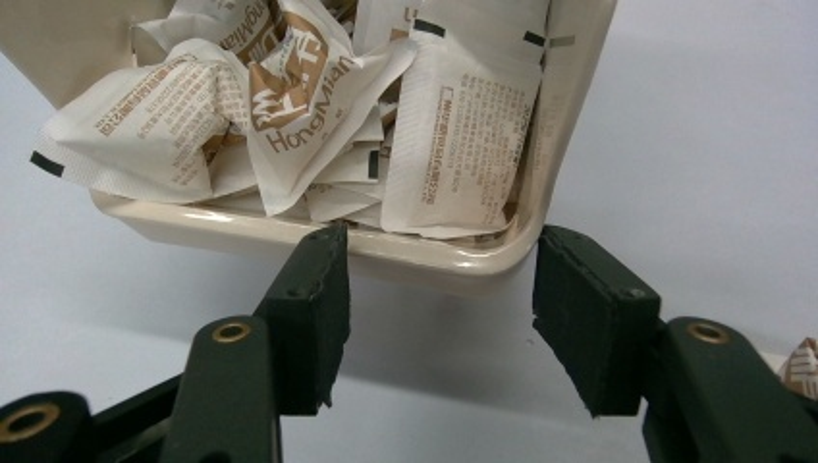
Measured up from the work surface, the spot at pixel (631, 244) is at 0.00 m.
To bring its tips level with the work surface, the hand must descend 0.05 m.
